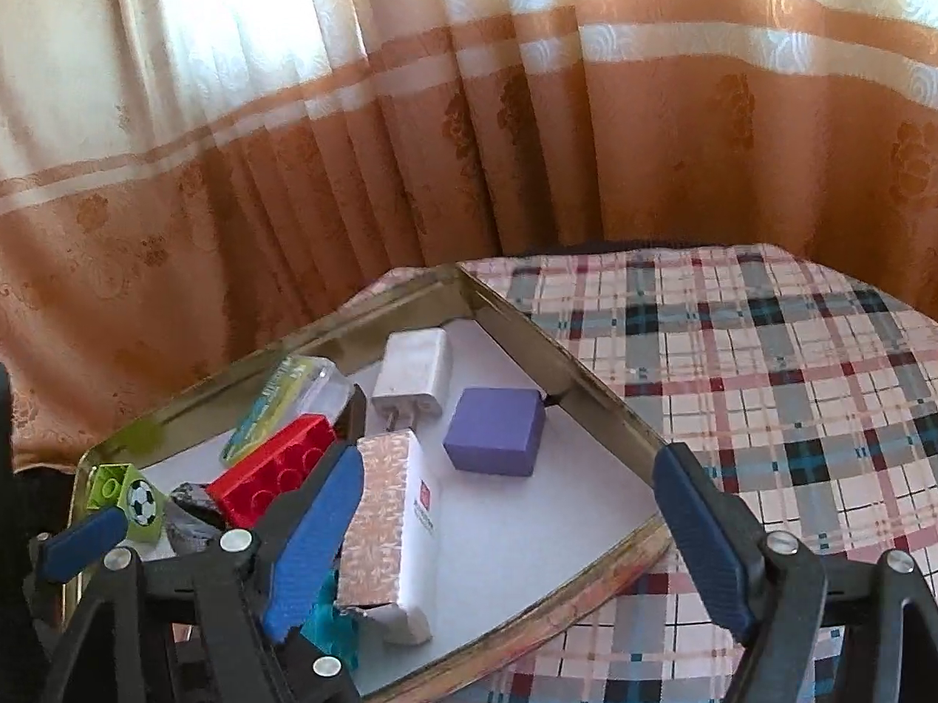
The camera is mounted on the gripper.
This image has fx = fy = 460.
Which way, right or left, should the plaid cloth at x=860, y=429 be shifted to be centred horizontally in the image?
left
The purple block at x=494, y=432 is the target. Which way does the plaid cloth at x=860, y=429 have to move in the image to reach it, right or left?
left
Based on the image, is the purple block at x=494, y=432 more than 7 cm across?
no
